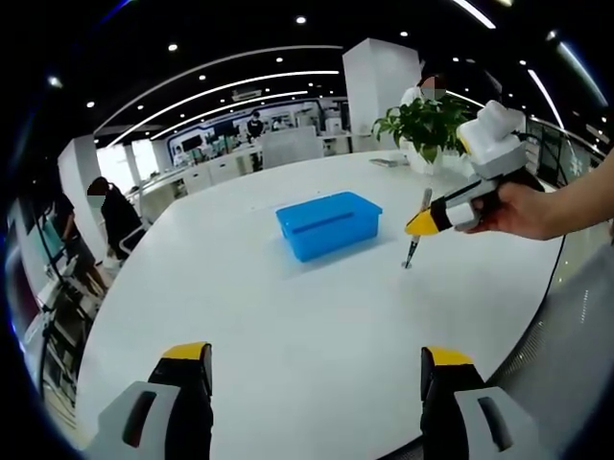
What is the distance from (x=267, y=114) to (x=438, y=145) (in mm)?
5507

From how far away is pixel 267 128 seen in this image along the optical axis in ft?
15.46

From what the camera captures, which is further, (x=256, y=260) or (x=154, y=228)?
(x=154, y=228)

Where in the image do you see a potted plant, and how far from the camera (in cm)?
(426, 122), 50.5 cm

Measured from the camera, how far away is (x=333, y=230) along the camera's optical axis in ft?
1.05

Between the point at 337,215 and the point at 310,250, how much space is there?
0.487ft

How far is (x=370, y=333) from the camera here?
0.21m

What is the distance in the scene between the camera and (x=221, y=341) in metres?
0.22

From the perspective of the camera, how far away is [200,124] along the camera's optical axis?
4.24 m

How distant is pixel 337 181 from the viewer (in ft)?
2.21

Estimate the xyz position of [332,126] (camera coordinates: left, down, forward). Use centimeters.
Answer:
(-26.3, -219.8, 320.7)

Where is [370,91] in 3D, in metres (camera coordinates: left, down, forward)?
(-0.834, -2.475, 2.421)

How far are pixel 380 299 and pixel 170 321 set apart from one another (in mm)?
327

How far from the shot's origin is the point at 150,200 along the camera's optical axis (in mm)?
2325

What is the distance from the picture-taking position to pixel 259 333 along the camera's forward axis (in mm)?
232

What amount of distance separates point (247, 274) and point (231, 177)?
8.186 feet

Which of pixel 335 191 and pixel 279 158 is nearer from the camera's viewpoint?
pixel 335 191

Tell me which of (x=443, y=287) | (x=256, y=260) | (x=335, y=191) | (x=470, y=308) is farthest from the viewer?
(x=335, y=191)

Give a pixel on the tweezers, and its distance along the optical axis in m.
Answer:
[413, 240], 0.255 m
